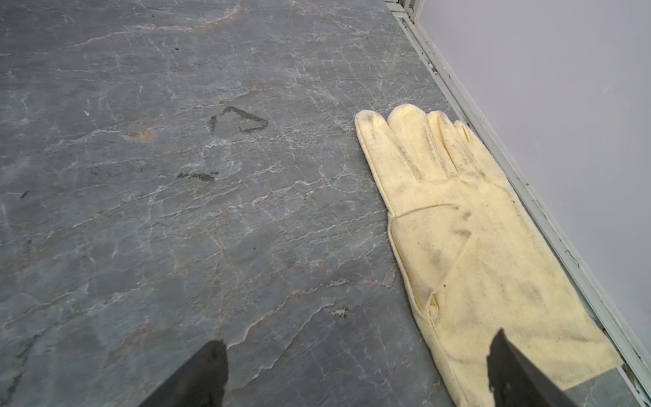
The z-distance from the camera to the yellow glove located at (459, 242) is 0.219 m.
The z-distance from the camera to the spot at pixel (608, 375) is 0.200 m.
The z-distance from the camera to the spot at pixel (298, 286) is 0.212 m.
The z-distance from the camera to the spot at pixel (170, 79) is 0.301 m.
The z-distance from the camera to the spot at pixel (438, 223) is 0.229 m.
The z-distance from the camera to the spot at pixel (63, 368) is 0.179 m.
